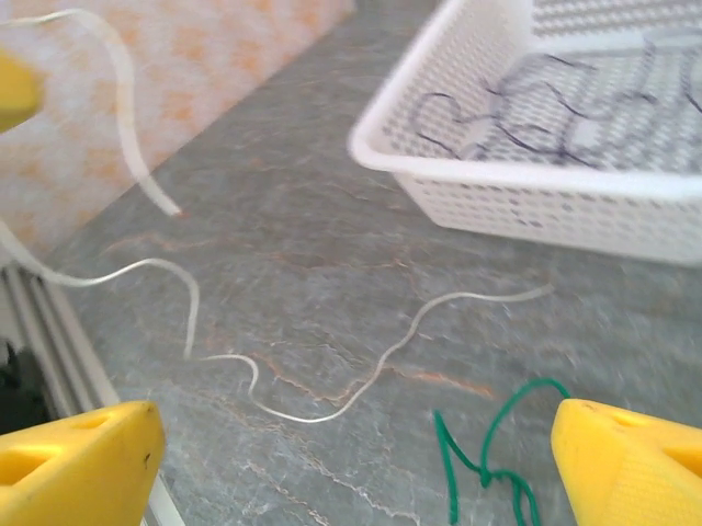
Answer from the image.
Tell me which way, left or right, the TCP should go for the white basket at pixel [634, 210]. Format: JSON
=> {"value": "right"}
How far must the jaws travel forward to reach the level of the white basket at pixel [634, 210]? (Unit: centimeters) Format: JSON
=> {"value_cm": 15.1}
